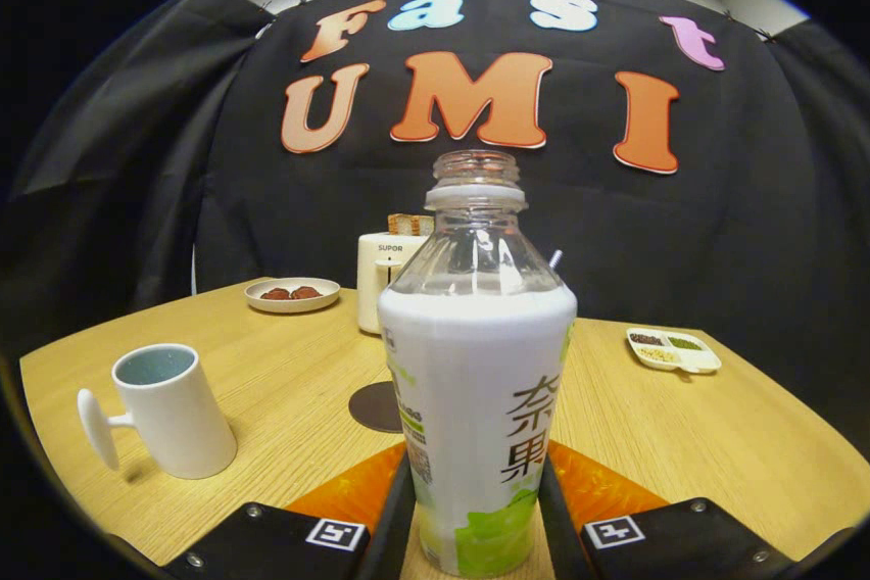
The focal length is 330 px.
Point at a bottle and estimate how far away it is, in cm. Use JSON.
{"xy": [477, 374], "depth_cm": 8.0}
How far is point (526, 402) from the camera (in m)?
0.09
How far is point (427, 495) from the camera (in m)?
0.10
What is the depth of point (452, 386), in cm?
8.2
